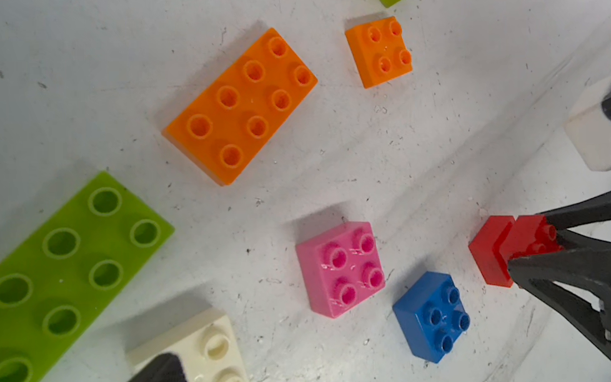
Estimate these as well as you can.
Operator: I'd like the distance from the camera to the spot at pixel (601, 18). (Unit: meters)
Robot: 0.374 meters
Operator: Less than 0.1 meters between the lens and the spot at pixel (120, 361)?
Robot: no
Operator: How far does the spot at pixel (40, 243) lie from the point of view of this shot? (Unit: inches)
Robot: 6.2 inches
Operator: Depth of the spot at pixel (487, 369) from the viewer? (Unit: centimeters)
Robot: 27.0 centimeters
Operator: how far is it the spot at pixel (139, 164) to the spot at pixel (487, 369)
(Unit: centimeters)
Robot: 23.5 centimeters
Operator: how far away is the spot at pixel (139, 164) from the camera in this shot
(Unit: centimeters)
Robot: 17.9 centimeters
